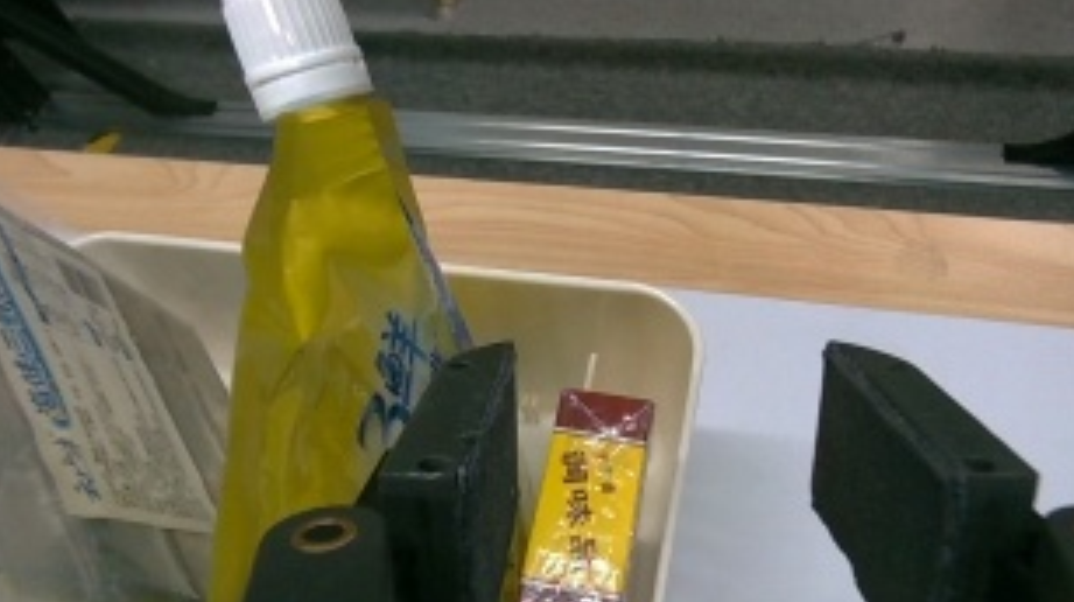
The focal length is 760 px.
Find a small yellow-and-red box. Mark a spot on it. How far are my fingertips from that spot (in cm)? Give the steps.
Where the fingertips would meet: at (663, 397), depth ~ 11.2 cm
Small yellow-and-red box: at (585, 519), depth ~ 17.0 cm
Forward = object depth - fingertip depth = 17.0 - 11.2 = 5.8 cm
Right of the fingertips ~ -1.3 cm
Down from the fingertips ~ 3.1 cm
Distance = sqrt(forward**2 + right**2 + down**2) = sqrt(5.8**2 + (-1.3)**2 + 3.1**2) = 6.7 cm
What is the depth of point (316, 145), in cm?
12.6
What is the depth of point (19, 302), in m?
0.18
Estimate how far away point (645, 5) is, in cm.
137.1
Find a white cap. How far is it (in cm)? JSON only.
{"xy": [299, 47], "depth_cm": 12.9}
